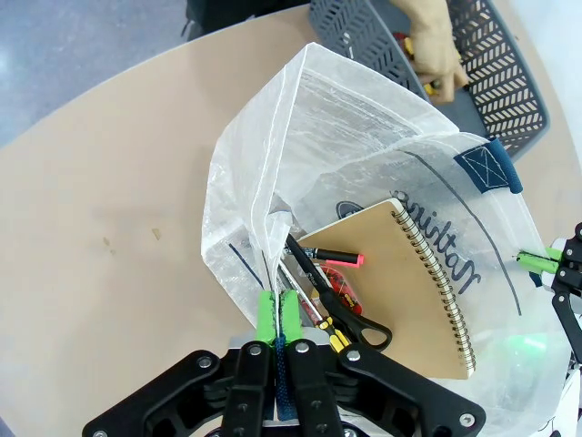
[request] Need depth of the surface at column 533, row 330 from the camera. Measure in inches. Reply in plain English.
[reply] Roughly 9.3 inches from the viewpoint.
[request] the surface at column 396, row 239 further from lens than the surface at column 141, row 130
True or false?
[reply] false
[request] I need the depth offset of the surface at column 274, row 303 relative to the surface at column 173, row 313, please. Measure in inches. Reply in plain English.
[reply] That's about -8.7 inches.
